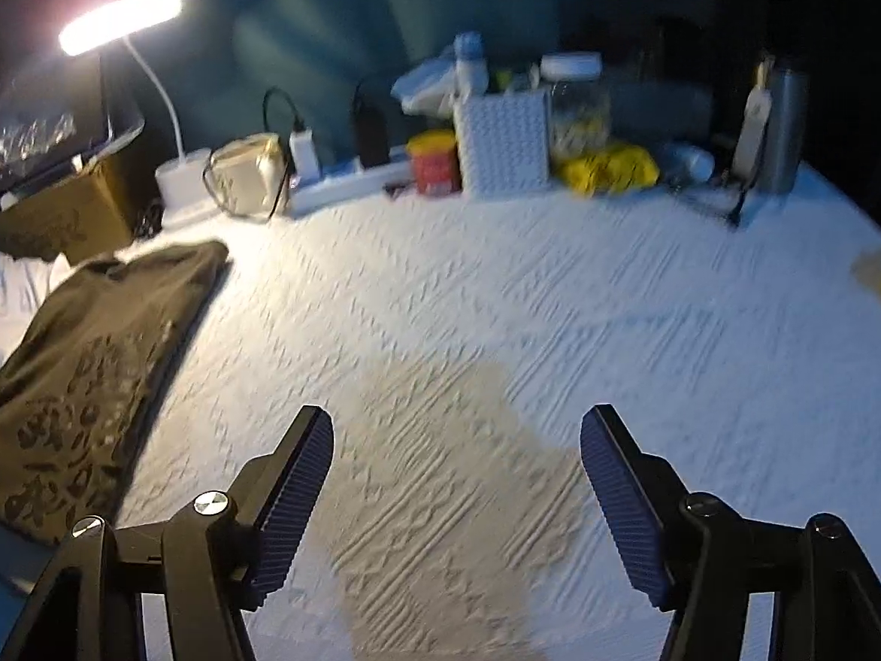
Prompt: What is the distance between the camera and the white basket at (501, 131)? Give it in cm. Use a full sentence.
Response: Measured from the camera, the white basket at (501, 131) is 46.3 cm away.

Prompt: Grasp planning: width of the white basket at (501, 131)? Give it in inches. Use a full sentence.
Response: A gripper closing on the white basket at (501, 131) needs an opening of about 3.8 in.

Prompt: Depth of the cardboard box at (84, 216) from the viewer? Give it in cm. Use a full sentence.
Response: The distance from the camera to the cardboard box at (84, 216) is 47.7 cm.

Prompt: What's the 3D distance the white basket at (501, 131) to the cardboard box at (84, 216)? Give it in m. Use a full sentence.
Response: The vector from the white basket at (501, 131) to the cardboard box at (84, 216) has a length of 0.556 m.

